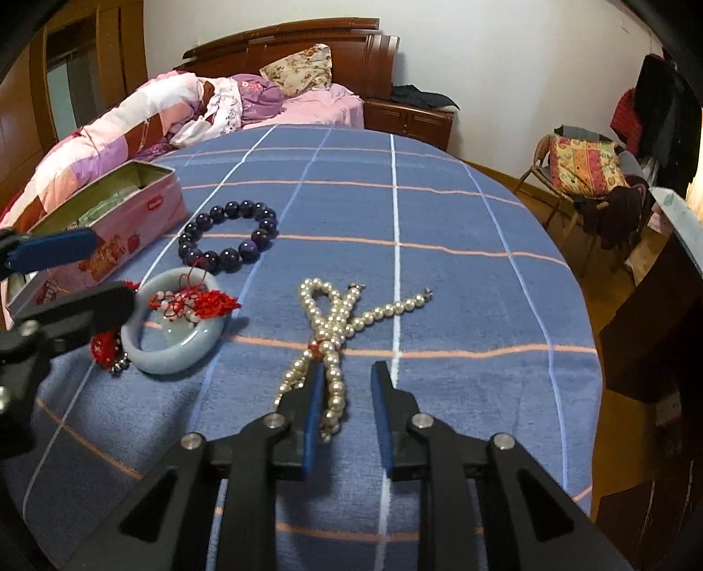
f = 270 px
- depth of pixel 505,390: 0.113 m.
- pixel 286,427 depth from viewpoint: 0.071 m.
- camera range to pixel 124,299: 0.078 m.
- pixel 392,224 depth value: 0.211 m.
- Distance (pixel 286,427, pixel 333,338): 0.065 m.
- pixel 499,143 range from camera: 1.582 m.
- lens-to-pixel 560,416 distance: 0.097 m.
